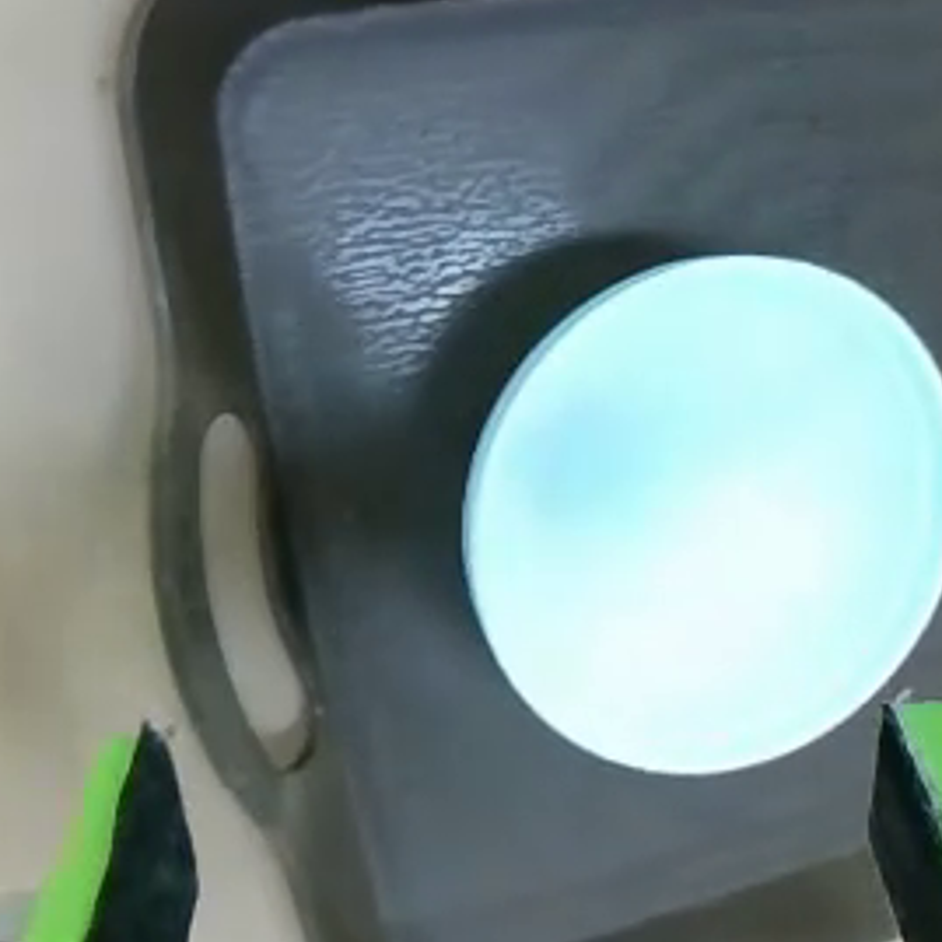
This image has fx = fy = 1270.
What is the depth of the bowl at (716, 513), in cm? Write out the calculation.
Physical size ≈ 11.2 cm
Edges: (714, 257), (714, 772)
Apparent size = 772 - 257 = 515 px
Depth = focal length * physical size / apparent size = 1270 * 11.2 / 515 = 27.6 cm
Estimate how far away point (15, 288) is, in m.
0.260
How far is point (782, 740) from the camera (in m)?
0.278
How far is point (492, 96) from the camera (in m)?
0.289
